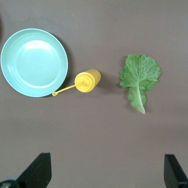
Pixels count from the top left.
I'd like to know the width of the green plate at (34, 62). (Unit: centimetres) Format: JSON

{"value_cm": 20.0}

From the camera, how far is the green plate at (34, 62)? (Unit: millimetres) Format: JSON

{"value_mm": 578}

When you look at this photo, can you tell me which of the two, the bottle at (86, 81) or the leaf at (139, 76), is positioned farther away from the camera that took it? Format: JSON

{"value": "leaf"}

